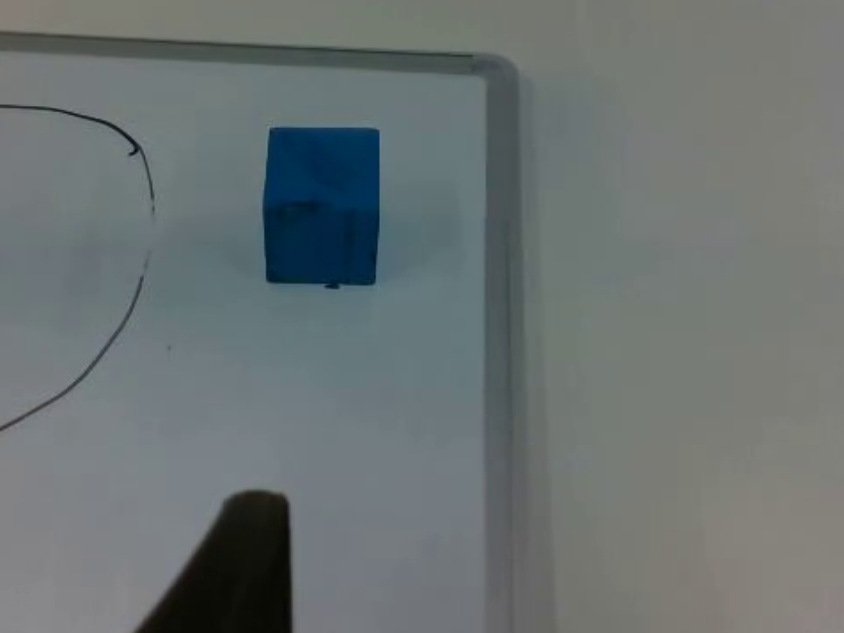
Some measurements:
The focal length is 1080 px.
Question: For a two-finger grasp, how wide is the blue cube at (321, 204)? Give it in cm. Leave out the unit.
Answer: 5

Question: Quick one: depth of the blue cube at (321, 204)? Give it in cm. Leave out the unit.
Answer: 45

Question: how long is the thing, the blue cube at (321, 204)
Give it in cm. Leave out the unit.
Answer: 7

